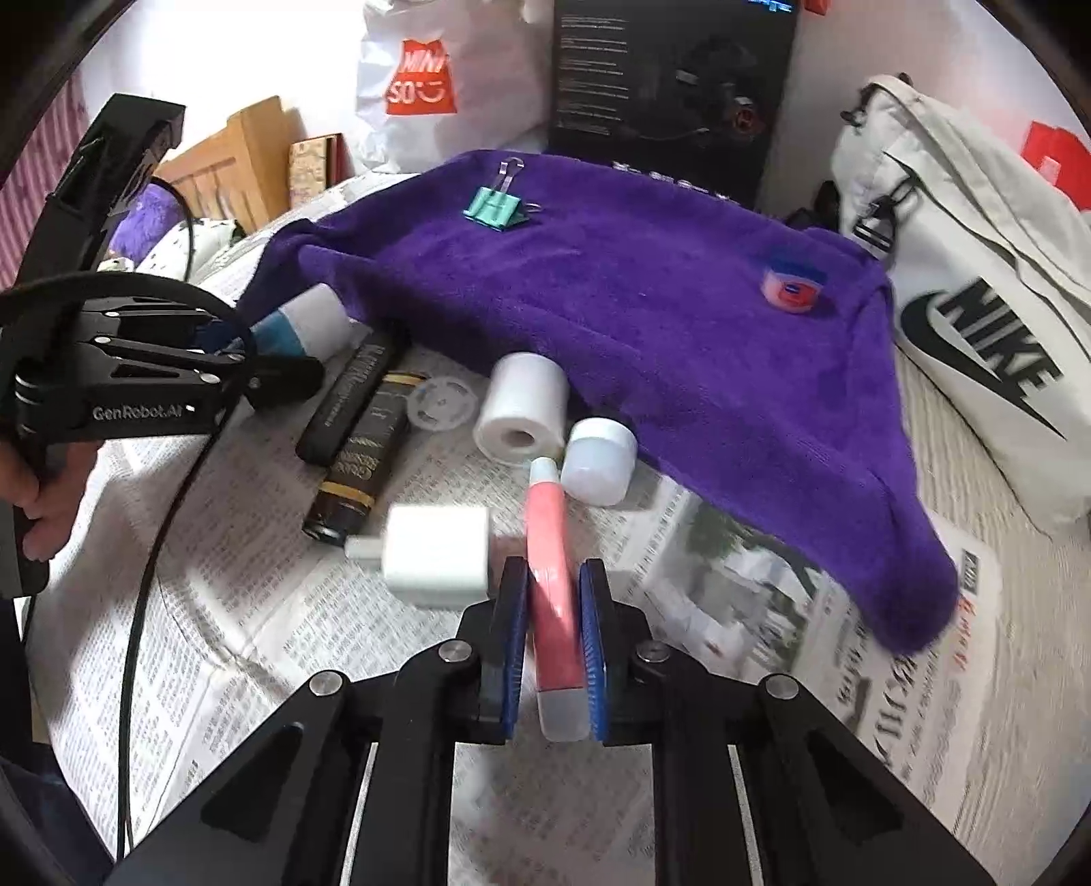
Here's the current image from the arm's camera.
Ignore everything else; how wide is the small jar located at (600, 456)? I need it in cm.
2.2 centimetres.
